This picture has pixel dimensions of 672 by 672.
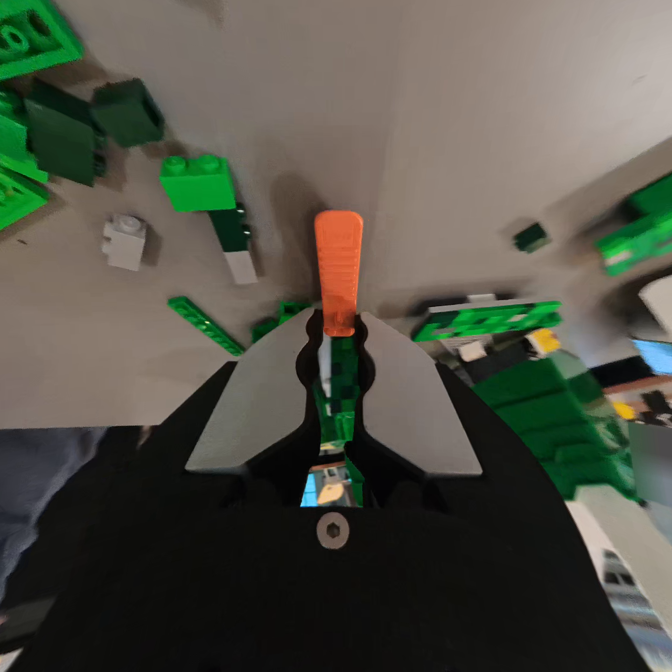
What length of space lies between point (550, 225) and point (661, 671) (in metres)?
5.209

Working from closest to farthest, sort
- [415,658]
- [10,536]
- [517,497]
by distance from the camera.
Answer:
[415,658]
[517,497]
[10,536]

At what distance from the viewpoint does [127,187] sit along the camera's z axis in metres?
0.078

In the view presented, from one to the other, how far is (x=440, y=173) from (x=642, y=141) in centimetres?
6.7

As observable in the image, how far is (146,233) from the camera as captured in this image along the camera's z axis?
9.3 cm

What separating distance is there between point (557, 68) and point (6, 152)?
129mm

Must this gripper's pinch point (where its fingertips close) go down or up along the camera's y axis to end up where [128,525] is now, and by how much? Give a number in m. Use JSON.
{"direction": "down", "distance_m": 0.046}

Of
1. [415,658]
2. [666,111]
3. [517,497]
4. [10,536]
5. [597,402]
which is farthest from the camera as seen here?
[10,536]

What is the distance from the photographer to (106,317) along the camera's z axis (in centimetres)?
13.0

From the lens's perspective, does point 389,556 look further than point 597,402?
No

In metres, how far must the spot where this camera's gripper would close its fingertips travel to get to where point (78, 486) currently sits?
0.759

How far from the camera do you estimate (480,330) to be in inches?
6.97

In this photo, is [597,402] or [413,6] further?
[597,402]

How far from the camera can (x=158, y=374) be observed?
0.651ft

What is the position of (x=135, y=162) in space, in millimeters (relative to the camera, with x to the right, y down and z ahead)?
(-52, -45, 73)

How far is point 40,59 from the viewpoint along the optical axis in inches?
2.02

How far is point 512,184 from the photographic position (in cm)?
10.0

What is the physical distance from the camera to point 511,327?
180 millimetres

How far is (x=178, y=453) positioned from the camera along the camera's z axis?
0.216 ft

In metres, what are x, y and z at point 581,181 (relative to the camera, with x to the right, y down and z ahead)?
(0.090, -0.057, 0.103)

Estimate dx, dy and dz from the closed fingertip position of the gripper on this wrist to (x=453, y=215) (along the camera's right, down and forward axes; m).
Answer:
(0.045, -0.037, -0.035)

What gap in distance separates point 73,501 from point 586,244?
879mm

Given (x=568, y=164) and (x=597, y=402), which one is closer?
(x=568, y=164)

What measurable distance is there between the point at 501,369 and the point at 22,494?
0.530 meters

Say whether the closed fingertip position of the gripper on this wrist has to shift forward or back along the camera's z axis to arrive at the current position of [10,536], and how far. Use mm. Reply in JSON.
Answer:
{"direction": "forward", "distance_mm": 183}

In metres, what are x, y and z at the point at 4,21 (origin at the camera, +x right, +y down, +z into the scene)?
(-0.055, -0.053, 0.047)

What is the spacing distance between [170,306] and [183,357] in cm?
6.7
